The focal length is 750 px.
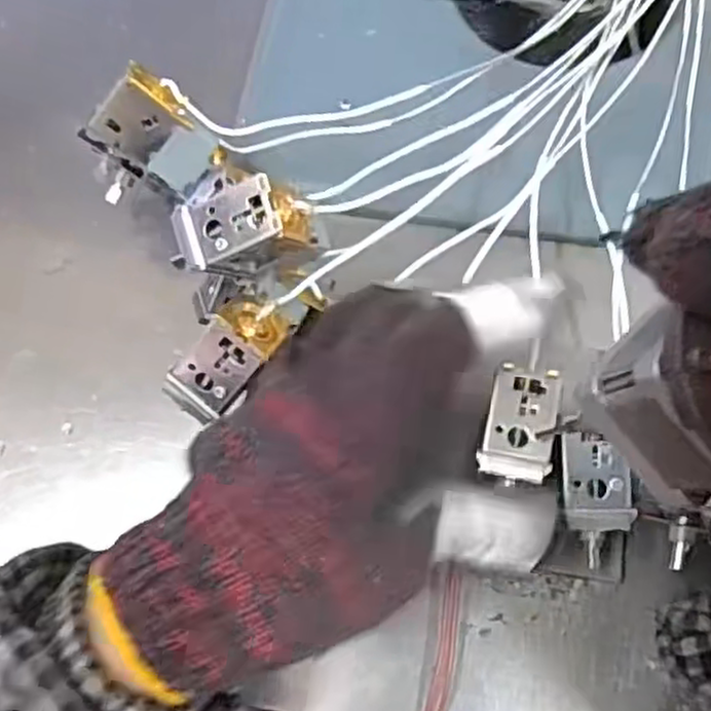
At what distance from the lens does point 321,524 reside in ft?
0.697

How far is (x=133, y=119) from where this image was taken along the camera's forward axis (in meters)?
0.327

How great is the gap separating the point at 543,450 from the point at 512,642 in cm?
10.4

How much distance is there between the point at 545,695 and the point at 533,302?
0.163 metres

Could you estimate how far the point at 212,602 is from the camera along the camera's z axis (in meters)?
0.213

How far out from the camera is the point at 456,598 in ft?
1.020

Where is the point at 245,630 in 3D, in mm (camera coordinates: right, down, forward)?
(-31, 78, 213)

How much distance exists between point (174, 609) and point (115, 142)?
212mm

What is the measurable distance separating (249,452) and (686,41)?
238mm

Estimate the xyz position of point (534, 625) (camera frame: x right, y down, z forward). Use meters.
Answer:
(0.073, 0.110, 0.306)

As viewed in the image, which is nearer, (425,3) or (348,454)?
(348,454)

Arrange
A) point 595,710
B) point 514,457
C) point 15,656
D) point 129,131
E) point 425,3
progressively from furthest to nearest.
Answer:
point 425,3 → point 129,131 → point 595,710 → point 514,457 → point 15,656

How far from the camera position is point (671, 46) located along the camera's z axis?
0.302 meters

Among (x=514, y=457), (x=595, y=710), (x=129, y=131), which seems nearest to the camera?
(x=514, y=457)

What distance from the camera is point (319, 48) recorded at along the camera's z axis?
414mm

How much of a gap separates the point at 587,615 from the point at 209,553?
0.168 meters

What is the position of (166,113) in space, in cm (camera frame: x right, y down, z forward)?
(-8.2, -10.6, 32.7)

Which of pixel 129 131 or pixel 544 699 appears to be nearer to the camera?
pixel 544 699

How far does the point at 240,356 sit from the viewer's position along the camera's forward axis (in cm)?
25.2

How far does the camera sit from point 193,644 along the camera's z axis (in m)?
0.215

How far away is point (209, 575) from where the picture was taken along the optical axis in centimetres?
21.6

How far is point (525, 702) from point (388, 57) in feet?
1.072

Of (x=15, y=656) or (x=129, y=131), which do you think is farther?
(x=129, y=131)
